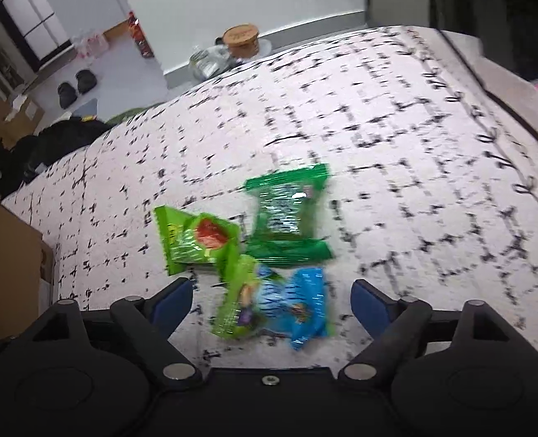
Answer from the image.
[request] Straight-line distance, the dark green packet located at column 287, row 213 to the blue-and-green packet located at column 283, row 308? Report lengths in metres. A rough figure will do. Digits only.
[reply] 0.05
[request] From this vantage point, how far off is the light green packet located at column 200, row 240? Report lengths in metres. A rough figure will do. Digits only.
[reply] 0.17
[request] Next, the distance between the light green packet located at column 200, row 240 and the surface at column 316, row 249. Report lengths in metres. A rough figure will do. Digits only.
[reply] 0.07
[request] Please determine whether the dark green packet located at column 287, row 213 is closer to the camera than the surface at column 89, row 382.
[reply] nope
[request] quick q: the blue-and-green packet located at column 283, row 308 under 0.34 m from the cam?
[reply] yep
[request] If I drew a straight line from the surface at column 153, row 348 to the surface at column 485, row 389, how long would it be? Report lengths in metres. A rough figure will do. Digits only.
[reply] 0.07
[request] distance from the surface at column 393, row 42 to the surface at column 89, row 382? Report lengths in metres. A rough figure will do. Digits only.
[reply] 0.32
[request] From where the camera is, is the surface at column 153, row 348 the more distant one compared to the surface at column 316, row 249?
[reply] nope
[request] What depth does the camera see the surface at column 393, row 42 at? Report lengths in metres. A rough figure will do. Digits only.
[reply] 0.25
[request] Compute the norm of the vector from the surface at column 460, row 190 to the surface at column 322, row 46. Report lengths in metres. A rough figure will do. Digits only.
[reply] 0.20
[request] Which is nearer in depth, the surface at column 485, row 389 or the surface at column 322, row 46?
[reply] surface at column 485, row 389
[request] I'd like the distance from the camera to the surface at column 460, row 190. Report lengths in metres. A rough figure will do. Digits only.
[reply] 0.17
